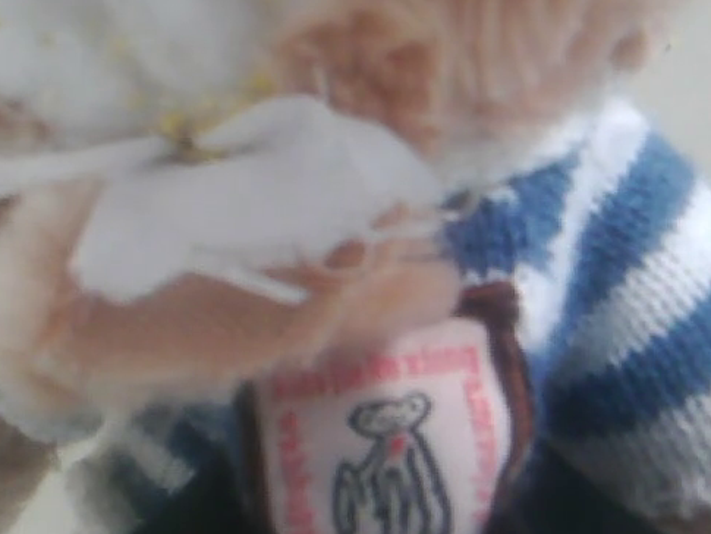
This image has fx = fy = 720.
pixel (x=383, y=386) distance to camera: 6.9 cm
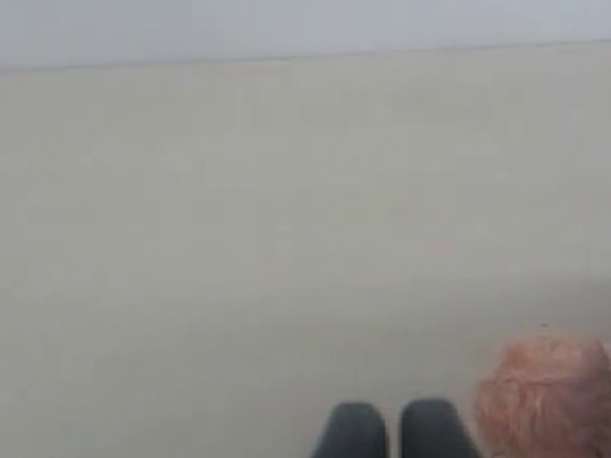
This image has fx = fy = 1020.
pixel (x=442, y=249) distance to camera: 47.9 cm
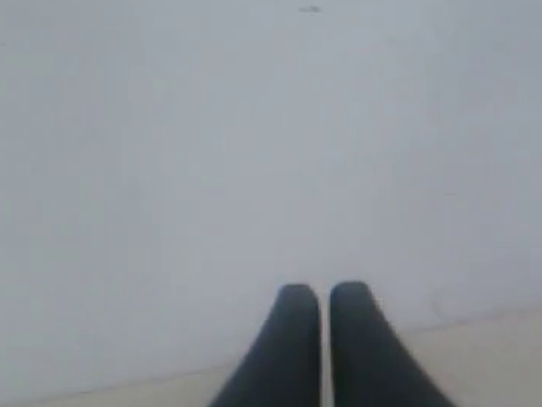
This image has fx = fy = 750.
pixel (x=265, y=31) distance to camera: 57.2 cm
